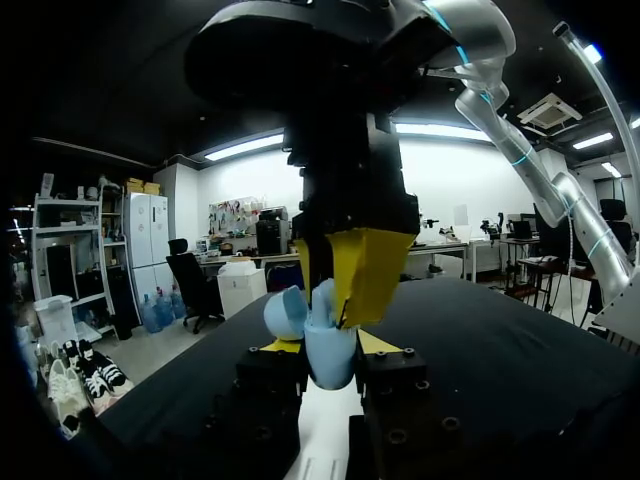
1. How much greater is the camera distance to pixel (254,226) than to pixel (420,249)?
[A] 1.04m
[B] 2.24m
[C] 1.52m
A
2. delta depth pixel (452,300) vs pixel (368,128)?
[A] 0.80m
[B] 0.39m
B
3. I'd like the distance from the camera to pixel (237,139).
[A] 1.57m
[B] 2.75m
B
